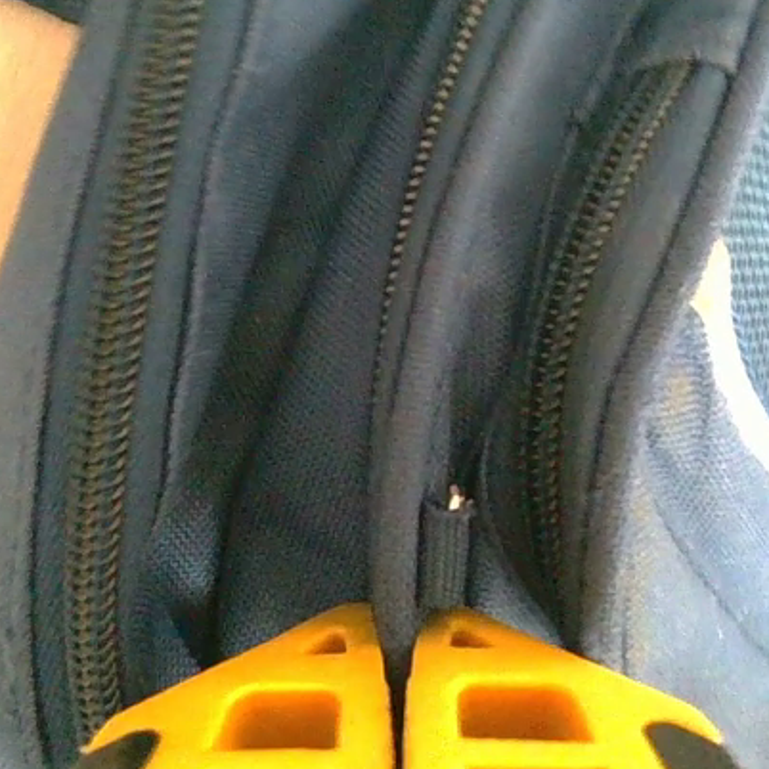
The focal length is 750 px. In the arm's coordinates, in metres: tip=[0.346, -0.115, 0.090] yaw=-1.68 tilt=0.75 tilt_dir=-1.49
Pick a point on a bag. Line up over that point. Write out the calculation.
Bag: pixel (486, 263)
Going straight down, the gripper lands at: (342, 598)
Error right in the image ≈ 0.013 m
Error up in the image ≈ 0.047 m
Image right, in the arm's axes = (cos(yaw), sin(yaw)) = (cos(-1.68), sin(-1.68)) = (-0.109, -0.994)
Image up, in the arm's axes = (-sin(yaw), cos(yaw)) = (0.994, -0.109)
Move = error right · image right + error up · image up = 0.013 · (-0.109, -0.994) + 0.047 · (0.994, -0.109) = (0.045, -0.018) m
New position = tip + move = (0.346, -0.115) + (0.045, -0.018) = (0.391, -0.133) m
Distance to move = √(0.045² + (-0.018)²) = 0.048 m
Lined up already (within 0.02 m)? 0.048 ≥ 0.02, so no
